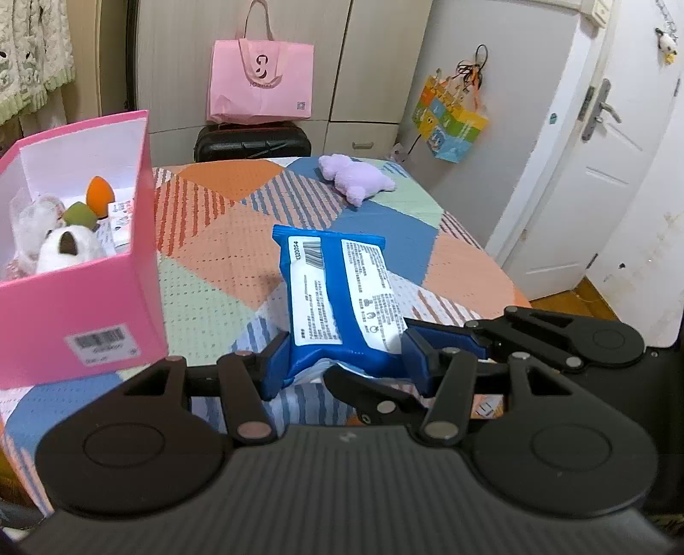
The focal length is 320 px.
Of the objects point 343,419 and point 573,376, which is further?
point 343,419

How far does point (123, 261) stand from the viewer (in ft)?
0.459

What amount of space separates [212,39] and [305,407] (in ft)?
3.404

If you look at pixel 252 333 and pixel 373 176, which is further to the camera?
pixel 373 176

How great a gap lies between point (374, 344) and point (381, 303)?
0.104 ft

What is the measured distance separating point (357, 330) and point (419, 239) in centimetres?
25.2

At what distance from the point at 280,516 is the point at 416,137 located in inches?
54.16

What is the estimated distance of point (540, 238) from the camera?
1015mm

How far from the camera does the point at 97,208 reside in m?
0.287

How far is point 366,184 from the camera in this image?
0.420 metres

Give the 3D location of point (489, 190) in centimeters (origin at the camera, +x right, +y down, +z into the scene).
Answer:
(46.3, -23.7, 93.6)

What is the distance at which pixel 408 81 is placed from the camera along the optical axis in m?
1.165

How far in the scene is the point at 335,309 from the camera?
176mm

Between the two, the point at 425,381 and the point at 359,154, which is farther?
the point at 359,154

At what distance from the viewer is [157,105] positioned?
806 millimetres

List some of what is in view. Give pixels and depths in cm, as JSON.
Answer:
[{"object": "blue wipes pack", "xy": [337, 295], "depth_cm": 18.5}, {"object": "woven patchwork bedspread", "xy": [213, 273], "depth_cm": 29.0}]

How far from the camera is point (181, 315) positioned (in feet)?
0.809

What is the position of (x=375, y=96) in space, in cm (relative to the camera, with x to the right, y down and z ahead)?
(11.8, -67.4, 115.9)
